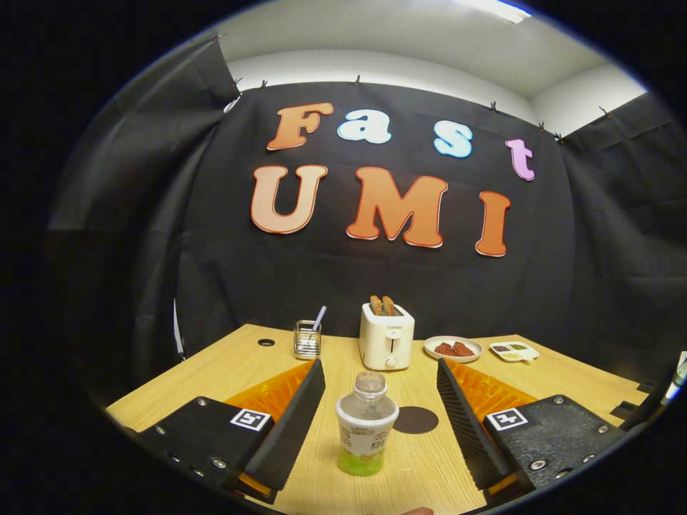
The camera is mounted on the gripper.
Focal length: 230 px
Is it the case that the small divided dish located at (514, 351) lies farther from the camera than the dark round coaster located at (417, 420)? Yes
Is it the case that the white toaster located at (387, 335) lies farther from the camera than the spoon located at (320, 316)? No
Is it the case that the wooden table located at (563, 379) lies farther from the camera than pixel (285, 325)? No
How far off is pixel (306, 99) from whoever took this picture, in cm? 85.0cm
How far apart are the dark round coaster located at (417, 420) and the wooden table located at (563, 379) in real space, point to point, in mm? 414mm
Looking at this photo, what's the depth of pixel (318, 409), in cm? 32.2cm
